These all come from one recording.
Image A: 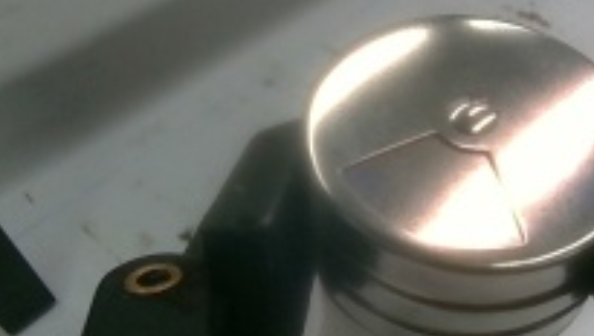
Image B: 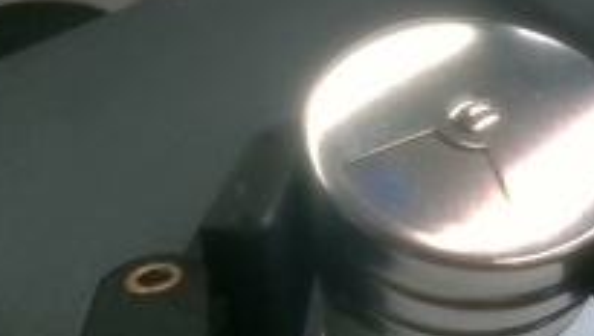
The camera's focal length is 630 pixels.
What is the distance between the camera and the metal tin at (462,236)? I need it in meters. around 0.056 m
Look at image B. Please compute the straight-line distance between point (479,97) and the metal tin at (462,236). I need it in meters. around 0.017 m
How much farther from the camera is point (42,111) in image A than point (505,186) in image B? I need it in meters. 0.192 m
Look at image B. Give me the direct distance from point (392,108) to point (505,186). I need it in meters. around 0.014 m
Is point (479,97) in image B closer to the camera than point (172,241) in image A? yes
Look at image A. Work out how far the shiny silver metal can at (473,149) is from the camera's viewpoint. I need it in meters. around 0.061 m
